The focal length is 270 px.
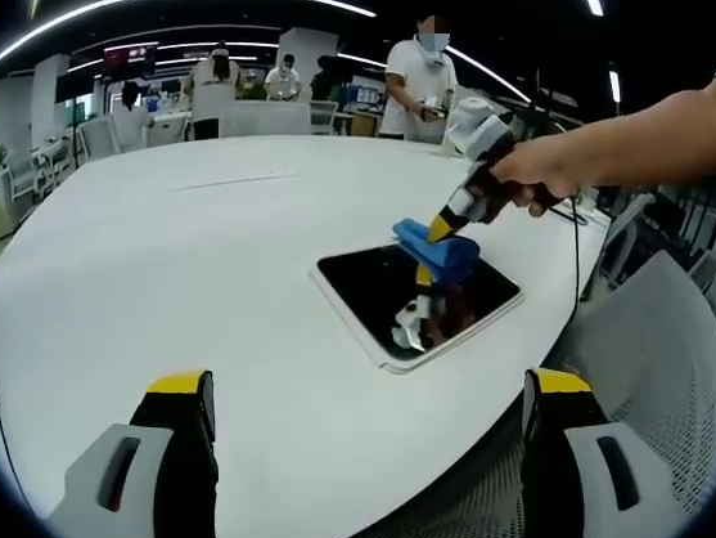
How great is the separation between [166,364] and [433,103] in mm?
1822

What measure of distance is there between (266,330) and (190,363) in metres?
0.079

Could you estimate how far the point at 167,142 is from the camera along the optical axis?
81.75 inches

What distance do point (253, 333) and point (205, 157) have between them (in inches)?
30.96

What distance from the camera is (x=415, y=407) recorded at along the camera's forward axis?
19.3cm

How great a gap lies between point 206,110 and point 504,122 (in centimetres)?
246.6

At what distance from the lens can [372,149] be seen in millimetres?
1072

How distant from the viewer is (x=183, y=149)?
2.841ft

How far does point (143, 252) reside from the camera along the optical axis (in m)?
0.299

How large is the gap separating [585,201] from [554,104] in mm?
4392

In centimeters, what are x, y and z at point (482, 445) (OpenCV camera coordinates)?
(9.7, 13.9, 16.4)

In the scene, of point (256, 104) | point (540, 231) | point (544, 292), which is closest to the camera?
point (544, 292)

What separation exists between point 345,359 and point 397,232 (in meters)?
0.227

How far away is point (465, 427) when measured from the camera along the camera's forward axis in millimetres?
177

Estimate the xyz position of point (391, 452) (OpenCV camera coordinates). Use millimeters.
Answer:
(23, 129, 159)

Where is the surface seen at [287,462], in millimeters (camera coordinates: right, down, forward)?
(-48, 128, 143)

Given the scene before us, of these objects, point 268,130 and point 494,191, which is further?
point 268,130

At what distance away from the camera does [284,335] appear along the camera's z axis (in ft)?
0.779

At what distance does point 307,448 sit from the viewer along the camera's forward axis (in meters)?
0.155

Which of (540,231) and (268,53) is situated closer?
(540,231)

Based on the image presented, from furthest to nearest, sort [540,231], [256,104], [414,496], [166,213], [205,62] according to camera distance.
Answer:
1. [205,62]
2. [256,104]
3. [540,231]
4. [166,213]
5. [414,496]

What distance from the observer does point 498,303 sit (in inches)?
12.12

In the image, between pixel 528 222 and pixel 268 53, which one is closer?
pixel 528 222
